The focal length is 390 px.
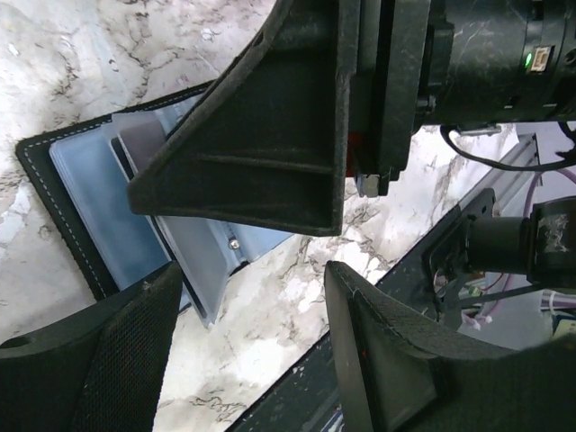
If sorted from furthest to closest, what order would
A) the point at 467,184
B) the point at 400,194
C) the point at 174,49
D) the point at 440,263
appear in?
the point at 467,184 → the point at 440,263 → the point at 400,194 → the point at 174,49

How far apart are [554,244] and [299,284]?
257 millimetres

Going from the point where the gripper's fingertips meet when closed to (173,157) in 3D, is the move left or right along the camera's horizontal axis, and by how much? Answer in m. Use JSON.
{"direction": "left", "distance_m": 0.026}

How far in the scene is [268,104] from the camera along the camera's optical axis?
0.12 meters

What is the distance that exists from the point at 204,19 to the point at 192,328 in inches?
6.77

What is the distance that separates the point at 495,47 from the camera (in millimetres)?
125

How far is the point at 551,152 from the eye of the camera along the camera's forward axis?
2.114 feet

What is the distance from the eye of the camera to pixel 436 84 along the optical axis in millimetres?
124

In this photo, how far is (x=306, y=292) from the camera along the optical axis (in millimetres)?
275

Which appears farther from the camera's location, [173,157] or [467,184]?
[467,184]

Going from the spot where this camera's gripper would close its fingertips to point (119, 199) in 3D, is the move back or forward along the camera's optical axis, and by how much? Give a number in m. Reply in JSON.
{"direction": "forward", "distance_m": 0.025}

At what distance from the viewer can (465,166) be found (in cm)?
47.5

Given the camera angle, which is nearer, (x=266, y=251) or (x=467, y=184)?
(x=266, y=251)

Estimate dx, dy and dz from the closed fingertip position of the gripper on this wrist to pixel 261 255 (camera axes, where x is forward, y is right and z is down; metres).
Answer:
(0.089, -0.003, 0.003)

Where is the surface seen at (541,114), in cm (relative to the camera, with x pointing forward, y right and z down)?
(14.4, 9.2, -3.7)

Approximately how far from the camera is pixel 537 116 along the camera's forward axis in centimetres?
14.7

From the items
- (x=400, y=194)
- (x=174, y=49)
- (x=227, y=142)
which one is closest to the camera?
(x=227, y=142)

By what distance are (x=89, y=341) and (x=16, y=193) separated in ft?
0.37

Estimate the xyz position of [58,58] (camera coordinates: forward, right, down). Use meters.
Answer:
(0.165, -0.100, -0.068)

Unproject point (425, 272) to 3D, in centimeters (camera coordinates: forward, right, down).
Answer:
(40.0, 13.8, 5.7)

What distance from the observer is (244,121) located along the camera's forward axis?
4.86 inches

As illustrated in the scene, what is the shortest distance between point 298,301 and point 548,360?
23.6cm

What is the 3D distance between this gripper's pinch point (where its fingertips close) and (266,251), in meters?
0.09

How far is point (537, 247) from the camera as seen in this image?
0.38m

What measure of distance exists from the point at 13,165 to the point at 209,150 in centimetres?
8.7

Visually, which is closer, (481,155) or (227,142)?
(227,142)

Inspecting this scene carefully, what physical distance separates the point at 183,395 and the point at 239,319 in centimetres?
5.2
